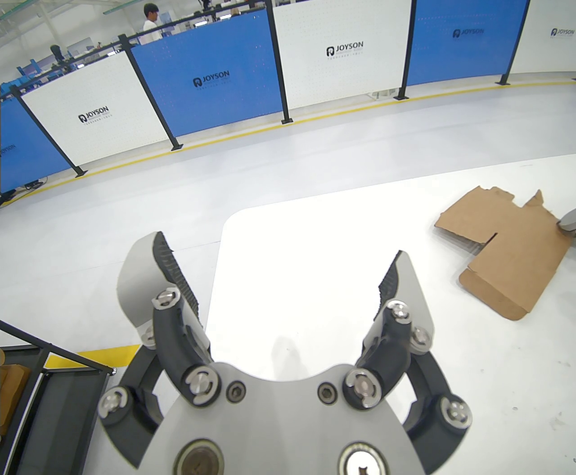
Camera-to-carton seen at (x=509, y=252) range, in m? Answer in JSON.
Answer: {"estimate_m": 0.25}
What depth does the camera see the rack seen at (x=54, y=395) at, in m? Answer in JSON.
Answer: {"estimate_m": 0.80}
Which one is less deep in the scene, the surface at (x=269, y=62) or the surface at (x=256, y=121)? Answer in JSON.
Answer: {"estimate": "surface at (x=269, y=62)"}
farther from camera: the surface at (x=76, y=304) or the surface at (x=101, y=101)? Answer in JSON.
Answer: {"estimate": "surface at (x=101, y=101)"}
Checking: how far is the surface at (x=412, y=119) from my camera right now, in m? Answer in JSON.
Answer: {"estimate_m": 2.02}
